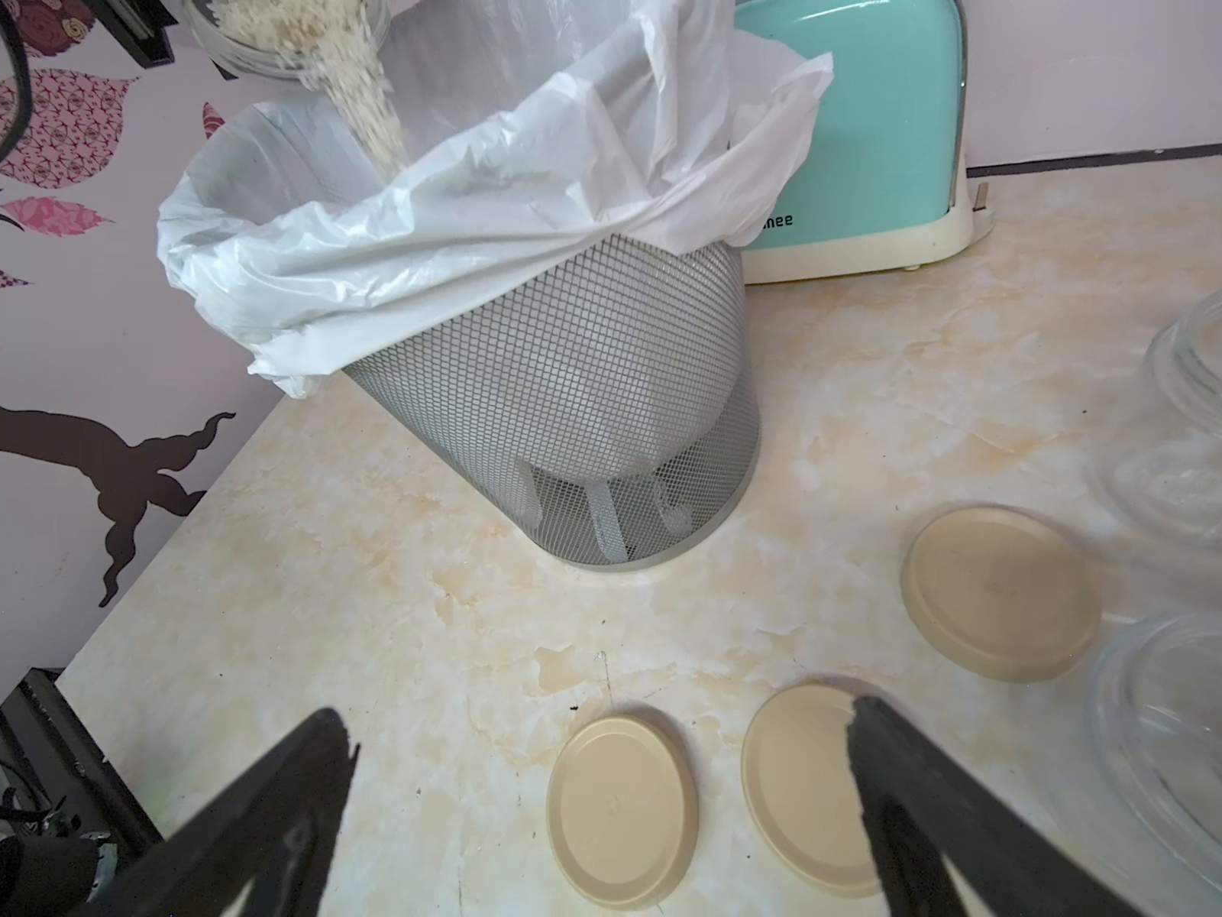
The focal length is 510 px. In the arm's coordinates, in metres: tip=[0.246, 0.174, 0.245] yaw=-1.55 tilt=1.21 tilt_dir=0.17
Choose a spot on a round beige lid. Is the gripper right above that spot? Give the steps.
Round beige lid: pixel (803, 797)
Spot straight below the gripper: (770, 855)
Gap right in the picture ≈ 0.022 m
Gap up in the picture ≈ 0.021 m
Picture right, in the arm's axes = (cos(yaw), sin(yaw)) = (cos(-1.55), sin(-1.55)) = (0.021, -1.000)
Picture up, in the arm's axes = (-sin(yaw), cos(yaw)) = (1.000, 0.021)
Move = gap right × picture right + gap up × picture up = 0.022 × (0.021, -1.000) + 0.021 × (1.000, 0.021) = (0.021, -0.022) m
Goal = tip + move = (0.246, 0.174) + (0.021, -0.022) = (0.267, 0.152) m
Length of the move = √(0.021² + (-0.022)²) = 0.030 m
Lined up (within 0.02 m)? 0.030 ≥ 0.02, so no
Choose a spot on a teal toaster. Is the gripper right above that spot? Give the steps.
Teal toaster: pixel (874, 208)
Spot straight below the gripper: (770, 855)
Gap right in the picture ≈ 0.159 m
Gap up in the picture ≈ 0.355 m
Picture right, in the arm's axes = (cos(yaw), sin(yaw)) = (cos(-1.55), sin(-1.55)) = (0.021, -1.000)
Picture up, in the arm's axes = (-sin(yaw), cos(yaw)) = (1.000, 0.021)
Move = gap right × picture right + gap up × picture up = 0.159 × (0.021, -1.000) + 0.355 × (1.000, 0.021) = (0.358, -0.152) m
Goal = tip + move = (0.246, 0.174) + (0.358, -0.152) = (0.604, 0.022) m
Length of the move = √(0.358² + (-0.152)²) = 0.389 m
Lined up (within 0.02 m)? 0.389 ≥ 0.02, so no
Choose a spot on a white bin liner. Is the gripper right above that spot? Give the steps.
White bin liner: pixel (654, 144)
Spot straight below the gripper: (770, 855)
Gap right in the picture ≈ 0.029 m, after correcting for the viewing angle (in raw pixels, the point is left of the landing spot)
Gap up in the picture ≈ 0.147 m
Picture right, in the arm's axes = (cos(yaw), sin(yaw)) = (cos(-1.55), sin(-1.55)) = (0.021, -1.000)
Picture up, in the arm's axes = (-sin(yaw), cos(yaw)) = (1.000, 0.021)
Move = gap right × picture right + gap up × picture up = 0.029 × (0.021, -1.000) + 0.147 × (1.000, 0.021) = (0.148, -0.026) m
Goal = tip + move = (0.246, 0.174) + (0.148, -0.026) = (0.394, 0.148) m
Length of the move = √(0.148² + (-0.026)²) = 0.150 m
Lined up (within 0.02 m)? 0.150 ≥ 0.02, so no
